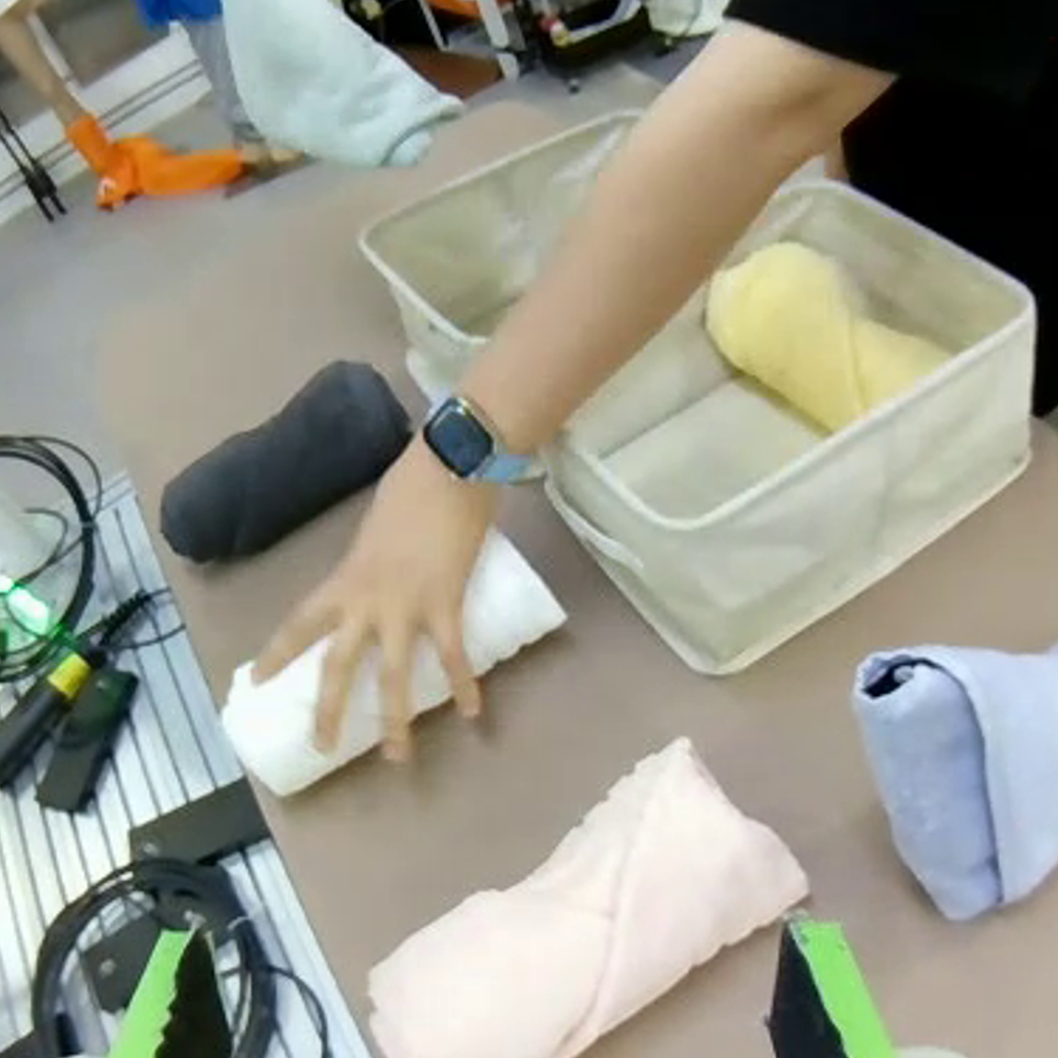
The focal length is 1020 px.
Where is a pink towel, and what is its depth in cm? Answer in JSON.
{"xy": [517, 977], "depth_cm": 46.6}
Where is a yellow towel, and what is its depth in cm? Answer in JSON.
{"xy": [785, 325], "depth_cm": 65.1}
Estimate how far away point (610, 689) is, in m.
0.635
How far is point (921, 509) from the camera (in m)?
0.590
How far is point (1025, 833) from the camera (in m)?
0.431
